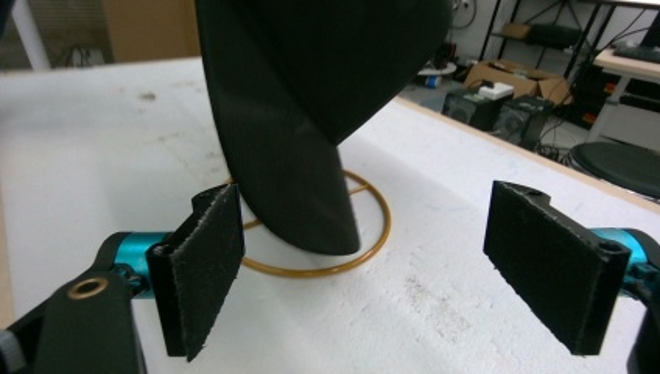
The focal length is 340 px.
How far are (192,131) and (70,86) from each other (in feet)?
0.837

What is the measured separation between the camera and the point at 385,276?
9.73 inches

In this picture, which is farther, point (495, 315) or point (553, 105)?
point (553, 105)

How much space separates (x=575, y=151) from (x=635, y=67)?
1.441ft

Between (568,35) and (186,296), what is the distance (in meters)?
3.479

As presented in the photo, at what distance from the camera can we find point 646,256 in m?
0.070

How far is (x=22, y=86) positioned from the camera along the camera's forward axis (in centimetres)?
48.8

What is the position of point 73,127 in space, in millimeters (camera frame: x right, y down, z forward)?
(-302, -70, 397)

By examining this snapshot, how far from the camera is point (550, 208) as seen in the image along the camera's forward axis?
0.265 ft

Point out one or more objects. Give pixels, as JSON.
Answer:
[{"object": "brim", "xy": [288, 156]}]

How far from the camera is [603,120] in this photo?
149.4 cm

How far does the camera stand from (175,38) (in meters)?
1.875

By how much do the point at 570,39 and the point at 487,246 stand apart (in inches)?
133.50

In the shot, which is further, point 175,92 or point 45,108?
point 175,92

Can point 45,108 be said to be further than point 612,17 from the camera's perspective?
No

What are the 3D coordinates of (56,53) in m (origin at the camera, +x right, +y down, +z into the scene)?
(-1.727, -0.841, 2.126)

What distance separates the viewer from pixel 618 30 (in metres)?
2.572

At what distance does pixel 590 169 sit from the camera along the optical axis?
0.924 m
